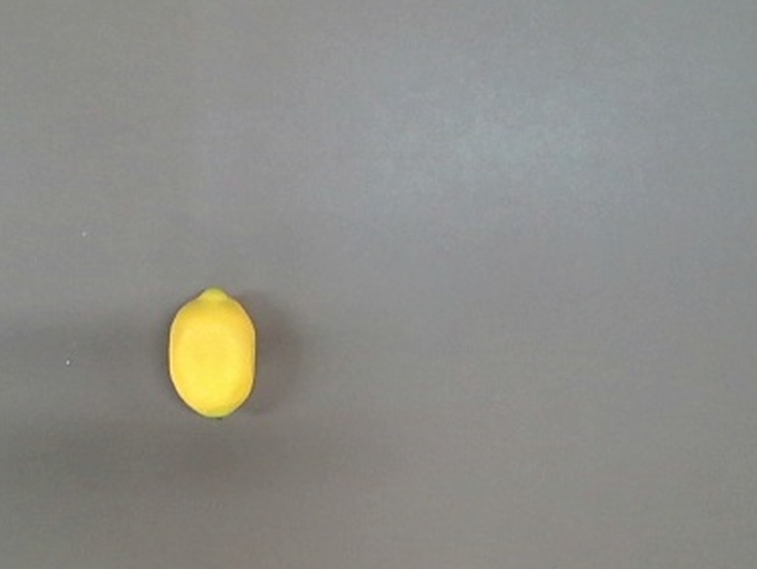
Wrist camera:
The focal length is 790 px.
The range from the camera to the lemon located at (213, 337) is 53.3 cm.
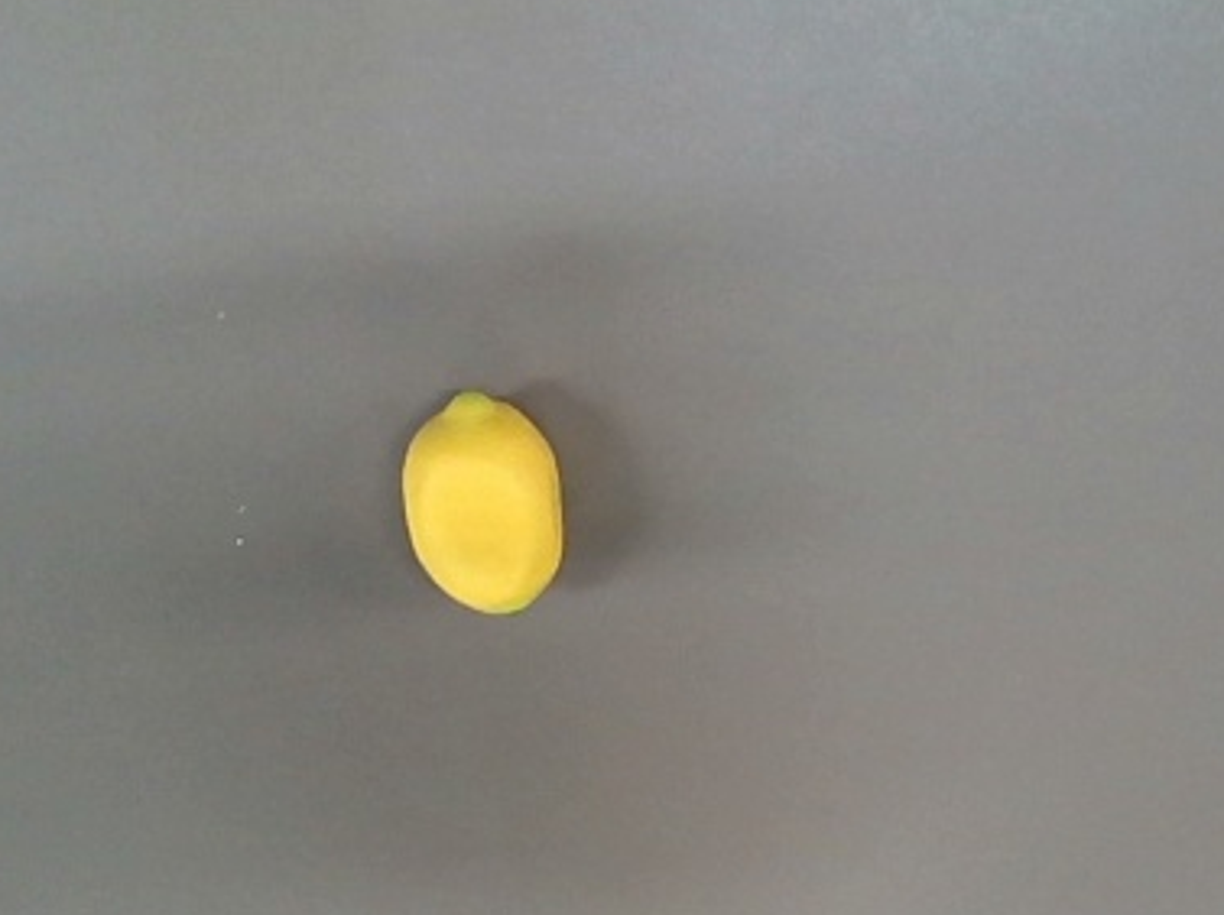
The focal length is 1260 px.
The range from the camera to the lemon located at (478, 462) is 48.1 cm.
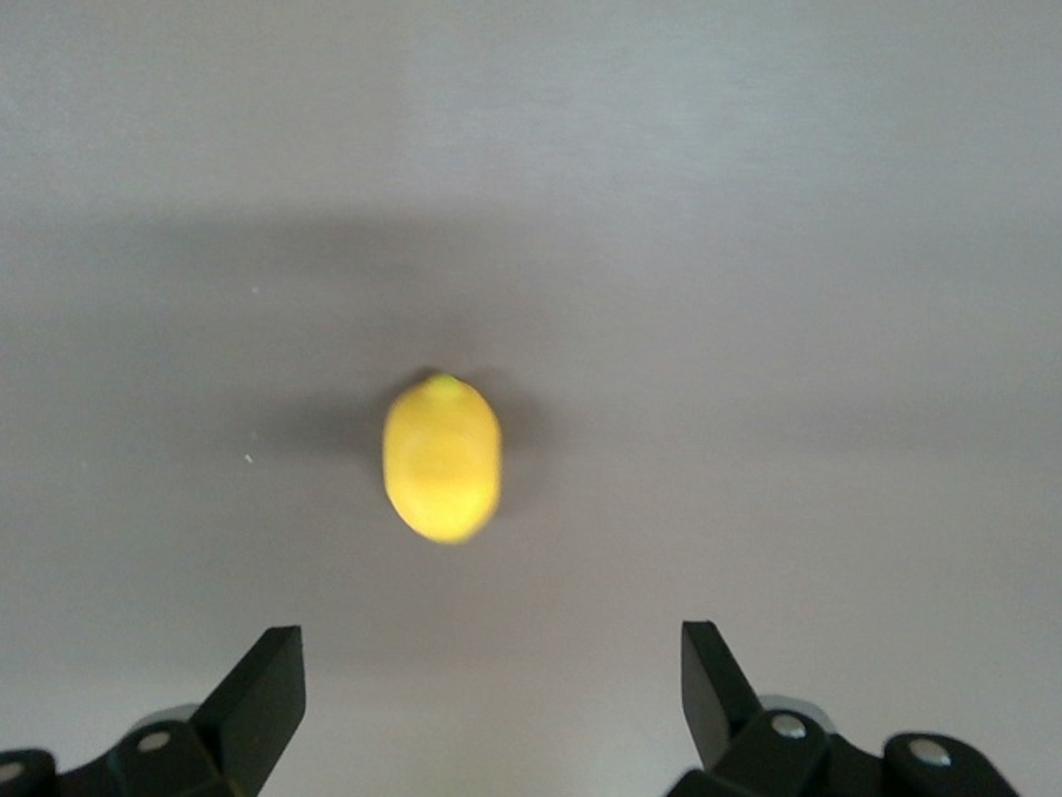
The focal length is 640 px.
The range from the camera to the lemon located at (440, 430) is 31.1 cm.
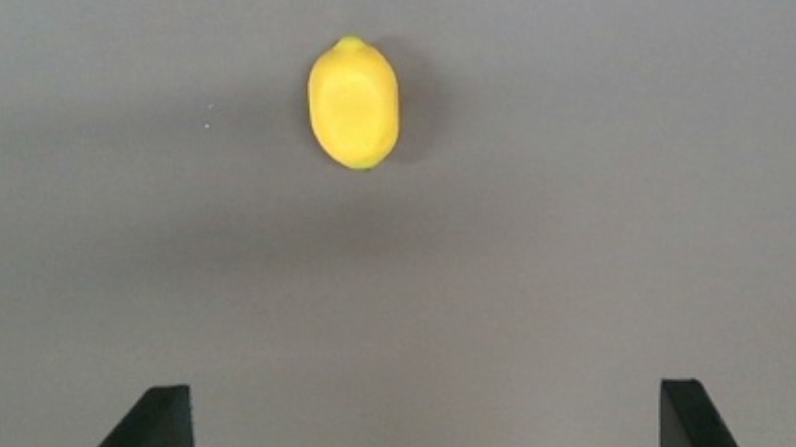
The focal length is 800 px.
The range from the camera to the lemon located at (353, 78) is 52.0 cm.
